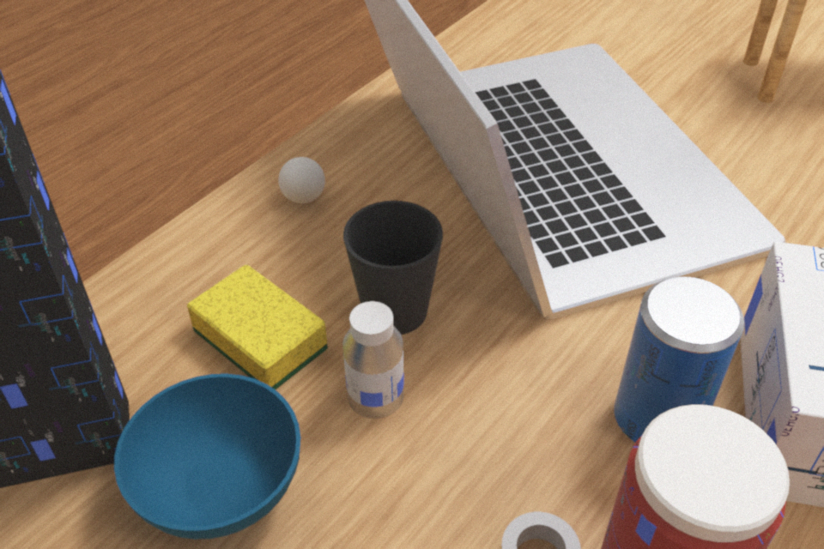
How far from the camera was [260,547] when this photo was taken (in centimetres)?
60.2

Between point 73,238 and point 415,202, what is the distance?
1.56 metres

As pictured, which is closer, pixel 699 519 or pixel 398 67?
pixel 699 519

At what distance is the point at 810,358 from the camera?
58.6cm

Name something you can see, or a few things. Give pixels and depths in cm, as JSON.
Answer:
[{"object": "cup", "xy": [395, 245], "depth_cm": 73.6}, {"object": "bowl", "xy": [209, 455], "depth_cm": 64.7}]

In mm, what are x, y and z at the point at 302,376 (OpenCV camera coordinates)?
(-85, 79, 702)

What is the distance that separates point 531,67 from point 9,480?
2.154 feet

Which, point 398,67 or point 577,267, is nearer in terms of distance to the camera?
point 577,267

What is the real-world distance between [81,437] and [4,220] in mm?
199

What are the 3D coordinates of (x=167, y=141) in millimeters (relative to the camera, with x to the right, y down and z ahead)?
(-663, -362, 2443)

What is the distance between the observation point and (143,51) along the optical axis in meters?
2.76

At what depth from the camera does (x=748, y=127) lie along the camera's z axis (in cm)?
92.4

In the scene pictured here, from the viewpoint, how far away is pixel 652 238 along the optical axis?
0.79 m

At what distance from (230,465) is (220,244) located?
236mm

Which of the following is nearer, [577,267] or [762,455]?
[762,455]

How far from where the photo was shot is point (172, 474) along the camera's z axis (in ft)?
2.08

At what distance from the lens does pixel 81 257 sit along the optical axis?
6.987 feet

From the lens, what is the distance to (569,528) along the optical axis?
59.0 cm
